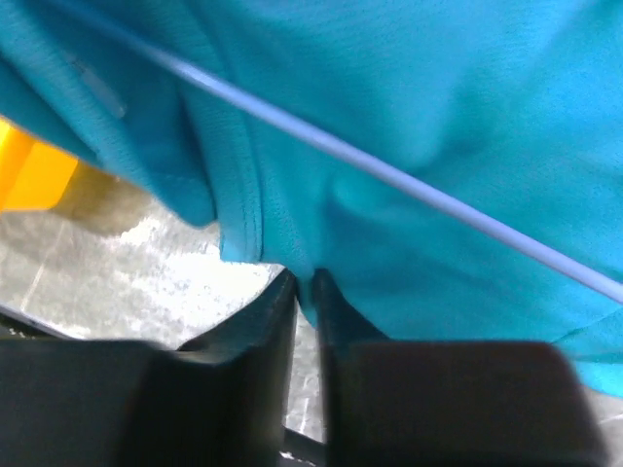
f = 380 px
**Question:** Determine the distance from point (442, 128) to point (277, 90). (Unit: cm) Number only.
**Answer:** 5.3

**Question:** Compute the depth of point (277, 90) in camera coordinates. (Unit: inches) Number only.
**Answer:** 4.6

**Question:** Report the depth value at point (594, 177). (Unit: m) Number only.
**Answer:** 0.122

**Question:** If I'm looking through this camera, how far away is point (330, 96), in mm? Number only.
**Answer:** 116

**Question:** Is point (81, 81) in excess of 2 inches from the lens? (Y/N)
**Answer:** Y

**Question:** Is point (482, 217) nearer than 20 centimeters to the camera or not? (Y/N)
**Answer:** Y

